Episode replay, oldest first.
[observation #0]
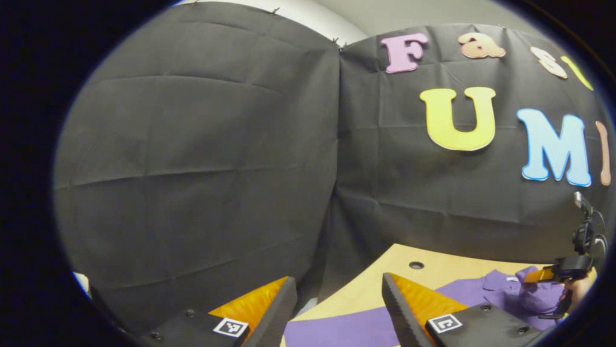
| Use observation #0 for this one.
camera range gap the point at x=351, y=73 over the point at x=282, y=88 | 28 cm |
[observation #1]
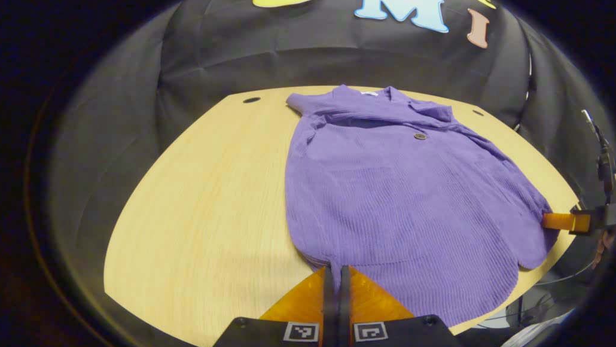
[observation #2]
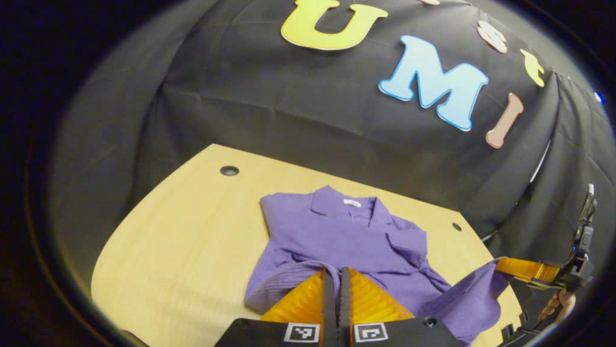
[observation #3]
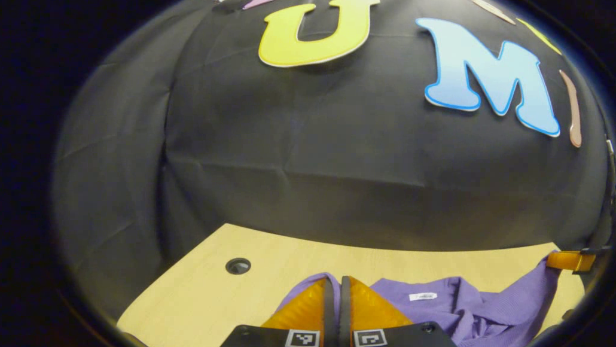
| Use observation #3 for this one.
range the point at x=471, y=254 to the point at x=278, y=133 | 59 cm |
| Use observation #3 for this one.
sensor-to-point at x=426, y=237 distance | 35 cm |
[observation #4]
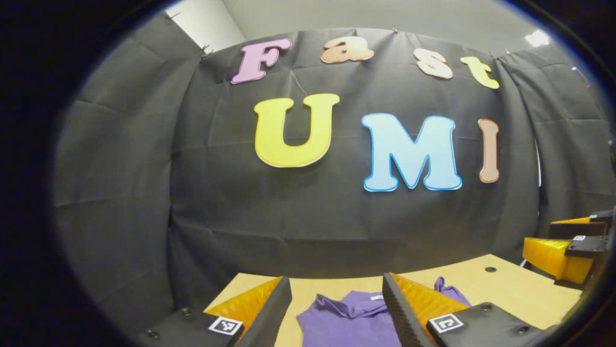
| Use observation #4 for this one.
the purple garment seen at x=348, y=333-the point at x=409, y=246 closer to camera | the purple garment seen at x=348, y=333 |
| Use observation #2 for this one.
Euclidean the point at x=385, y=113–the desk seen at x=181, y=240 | 69 cm |
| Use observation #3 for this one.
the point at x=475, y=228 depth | 30 cm |
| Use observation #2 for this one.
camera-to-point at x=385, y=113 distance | 58 cm |
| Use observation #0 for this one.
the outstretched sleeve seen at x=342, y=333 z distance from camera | 26 cm |
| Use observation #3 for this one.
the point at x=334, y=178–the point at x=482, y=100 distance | 39 cm |
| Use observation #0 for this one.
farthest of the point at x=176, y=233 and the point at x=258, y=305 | the point at x=176, y=233 |
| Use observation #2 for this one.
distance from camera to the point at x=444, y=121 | 55 cm |
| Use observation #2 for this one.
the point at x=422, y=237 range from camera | 39 cm |
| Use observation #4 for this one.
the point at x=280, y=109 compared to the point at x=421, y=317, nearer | the point at x=421, y=317 |
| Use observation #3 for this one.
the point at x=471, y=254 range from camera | 30 cm |
